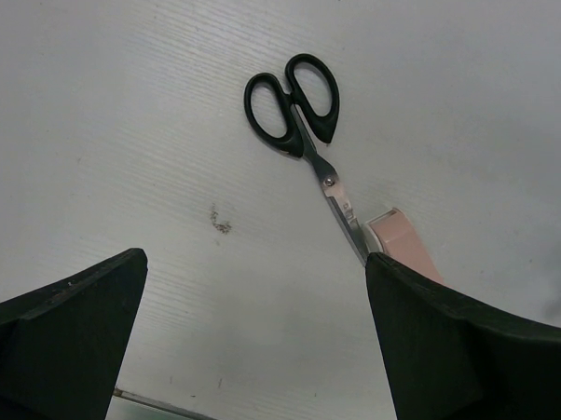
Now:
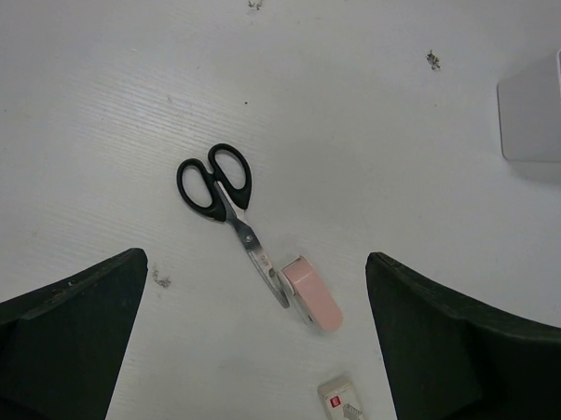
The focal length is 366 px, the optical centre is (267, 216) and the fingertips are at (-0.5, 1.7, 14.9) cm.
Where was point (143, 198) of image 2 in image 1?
[202, 123]
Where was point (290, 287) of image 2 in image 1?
[378, 245]
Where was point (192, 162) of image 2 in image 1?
[264, 78]
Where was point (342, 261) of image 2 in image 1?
[446, 218]
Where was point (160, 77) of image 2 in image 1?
out of view
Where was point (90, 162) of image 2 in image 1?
[140, 73]
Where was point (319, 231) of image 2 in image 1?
[421, 177]
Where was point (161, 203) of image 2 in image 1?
[224, 130]
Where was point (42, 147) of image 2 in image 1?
[83, 52]
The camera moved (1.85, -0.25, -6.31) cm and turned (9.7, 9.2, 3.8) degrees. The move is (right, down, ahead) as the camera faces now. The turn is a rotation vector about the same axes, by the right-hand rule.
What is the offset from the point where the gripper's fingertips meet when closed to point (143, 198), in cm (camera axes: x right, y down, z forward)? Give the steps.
In image 1: (202, 123)
Lens distortion: small
With the camera's turn undone = (202, 123) rotated by (-9.7, -9.2, -3.8) degrees = (138, 191)
Parallax in y = 191 − 198 = -7 px, too small to triangulate
Depth ≈ 30.8 cm
Right of the camera = (x − centre x) × depth / focal length = (143 − 267) × 30.8 / 366 = -10.4 cm
Down from the camera = (y − centre y) × depth / focal length = (198 − 216) × 30.8 / 366 = -1.5 cm
From the fingertips = (right, down, depth) − fingertips = (-10.4, -1.5, 30.8) − (-0.5, 1.7, 14.9) = (-9.9, -3.2, 15.9) cm
Is that point where the fingertips would close? no
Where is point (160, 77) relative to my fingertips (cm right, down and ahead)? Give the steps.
In image 1: out of view, so can't triangulate
Depth ≈ 32.1 cm
Right of the camera ≈ -9.5 cm
Down from the camera ≈ -12.3 cm
From the fingertips = (right, down, depth) − fingertips = (-9.5, -12.3, 32.1) − (-0.5, 1.7, 14.9) = (-9.0, -14.0, 17.2) cm
Is that point where the fingertips would close? no
